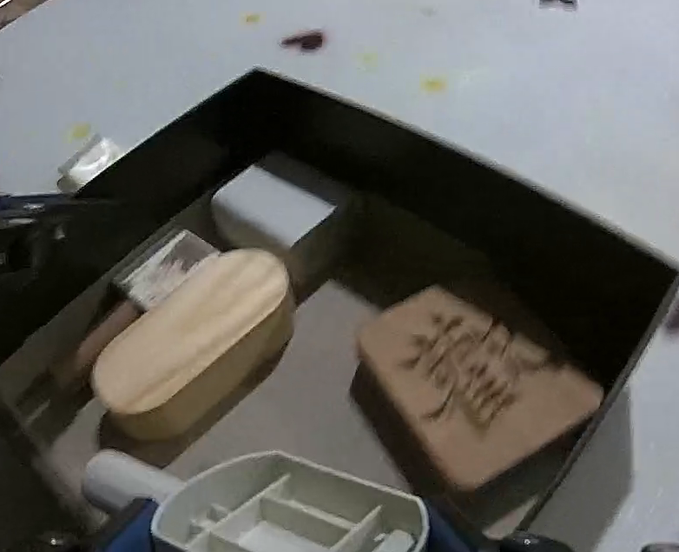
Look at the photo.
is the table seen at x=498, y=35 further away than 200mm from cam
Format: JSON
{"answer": true}
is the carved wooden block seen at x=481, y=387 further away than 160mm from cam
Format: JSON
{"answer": true}
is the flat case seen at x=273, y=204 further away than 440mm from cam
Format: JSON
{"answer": false}
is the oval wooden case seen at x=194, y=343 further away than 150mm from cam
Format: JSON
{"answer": true}
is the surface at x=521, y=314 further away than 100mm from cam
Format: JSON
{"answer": true}
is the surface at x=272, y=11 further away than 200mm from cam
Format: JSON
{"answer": true}
